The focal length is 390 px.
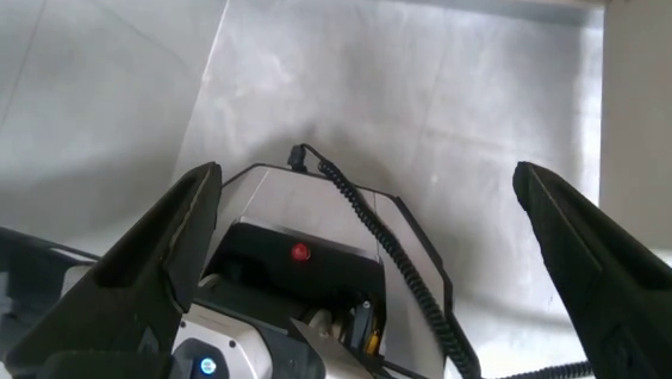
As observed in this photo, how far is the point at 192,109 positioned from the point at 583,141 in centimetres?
87.0

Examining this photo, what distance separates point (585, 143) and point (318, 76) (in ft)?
1.863

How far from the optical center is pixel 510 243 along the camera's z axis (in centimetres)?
74.7

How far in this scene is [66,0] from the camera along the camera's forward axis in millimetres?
629

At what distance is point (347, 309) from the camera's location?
563 millimetres

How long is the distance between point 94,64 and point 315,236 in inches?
20.22

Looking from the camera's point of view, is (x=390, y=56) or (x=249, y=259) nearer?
(x=249, y=259)

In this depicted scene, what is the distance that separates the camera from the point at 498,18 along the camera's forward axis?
2.642 ft

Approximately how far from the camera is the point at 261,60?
3.080 feet

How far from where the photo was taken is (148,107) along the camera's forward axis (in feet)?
2.770

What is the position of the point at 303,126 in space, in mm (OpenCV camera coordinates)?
(-75, -144, 891)

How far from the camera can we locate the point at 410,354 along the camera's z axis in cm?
53.1

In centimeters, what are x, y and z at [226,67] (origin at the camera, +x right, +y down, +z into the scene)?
(-27.0, -30.3, 96.2)

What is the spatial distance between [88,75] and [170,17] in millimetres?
225

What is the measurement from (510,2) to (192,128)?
0.766 metres

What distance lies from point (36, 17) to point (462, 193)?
78.8 cm

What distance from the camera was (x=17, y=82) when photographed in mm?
603

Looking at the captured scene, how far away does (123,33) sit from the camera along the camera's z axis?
73.7 cm

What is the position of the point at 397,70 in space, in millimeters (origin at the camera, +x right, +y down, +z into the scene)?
(135, -261, 850)

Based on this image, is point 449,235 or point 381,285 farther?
point 449,235
